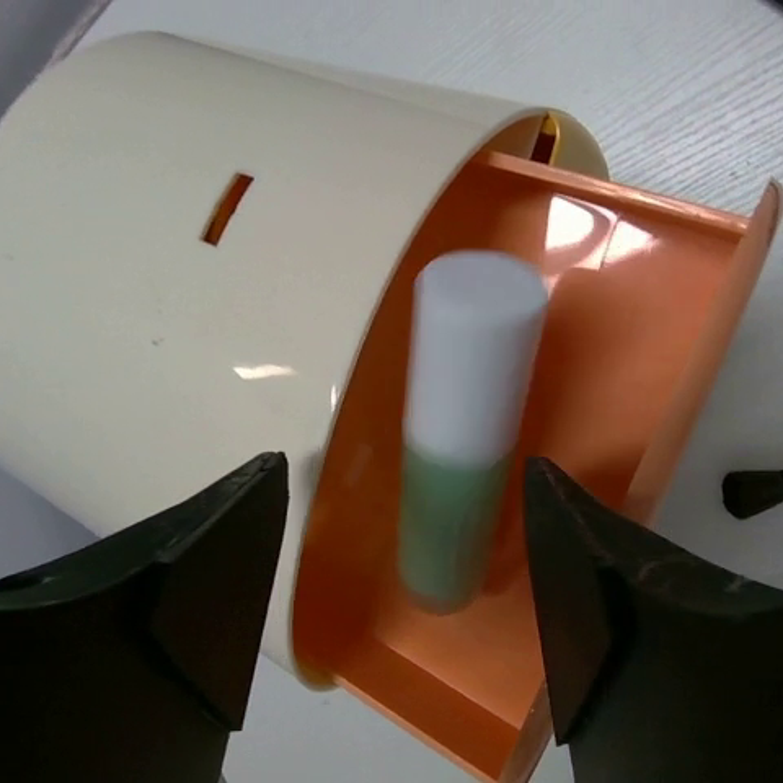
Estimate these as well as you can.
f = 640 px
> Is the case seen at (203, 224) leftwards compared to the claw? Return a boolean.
true
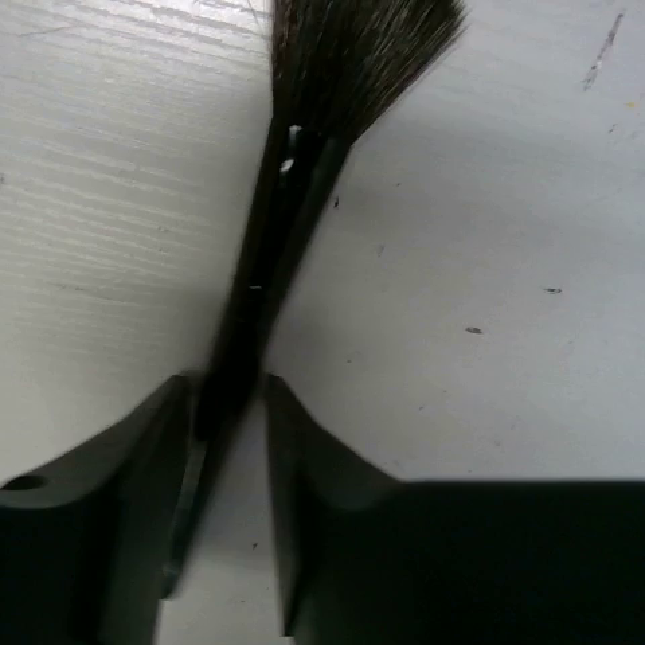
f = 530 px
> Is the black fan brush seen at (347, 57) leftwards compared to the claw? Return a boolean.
false
